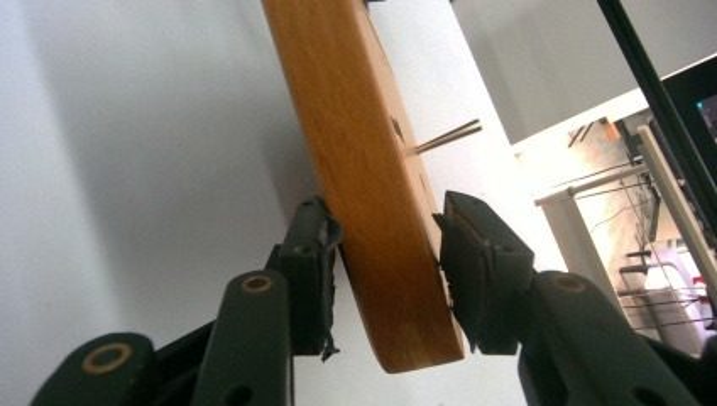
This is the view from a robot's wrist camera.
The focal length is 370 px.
Operator: Is it the surface at (440, 95) or the surface at (638, 285) that's closer to the camera?
Robot: The surface at (440, 95).
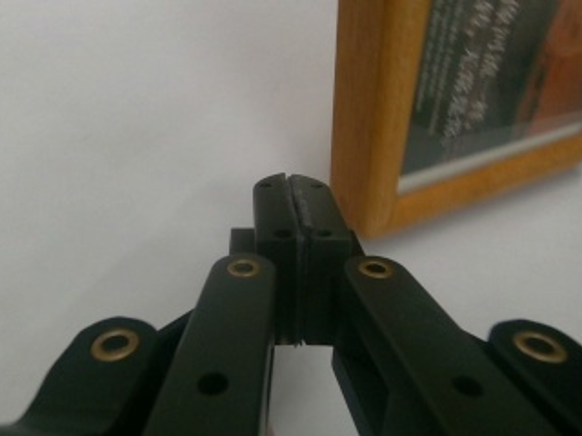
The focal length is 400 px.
Operator: Is it the surface at (144, 117) or the surface at (437, 177) that's closer to the camera?
Robot: The surface at (437, 177).
